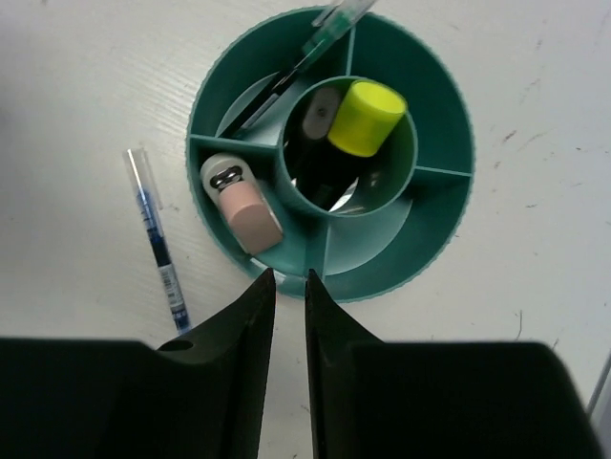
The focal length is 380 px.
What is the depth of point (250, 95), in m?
0.248
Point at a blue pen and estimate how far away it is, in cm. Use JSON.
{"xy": [138, 169], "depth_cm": 26.3}
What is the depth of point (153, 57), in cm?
26.2
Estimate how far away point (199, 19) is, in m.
0.265
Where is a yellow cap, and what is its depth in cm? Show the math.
Pixel: (372, 109)
Opposite edges: (350, 153), (384, 85)
Span in the image = √((384 − 350)² + (153 − 85)²) = 76 px
Physical span ≈ 3.4 cm
Distance from the camera = focal length × physical span ÷ span in the image = 380 × 3.4 ÷ 76 = 17.0 cm
